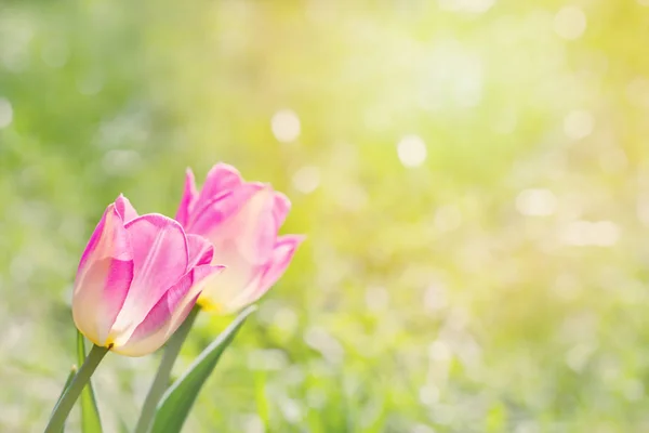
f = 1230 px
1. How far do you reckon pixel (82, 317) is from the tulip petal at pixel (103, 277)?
Approx. 19 mm.
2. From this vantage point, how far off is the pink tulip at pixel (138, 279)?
Approx. 518 mm.
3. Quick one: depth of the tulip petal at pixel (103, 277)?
Approx. 509 mm.
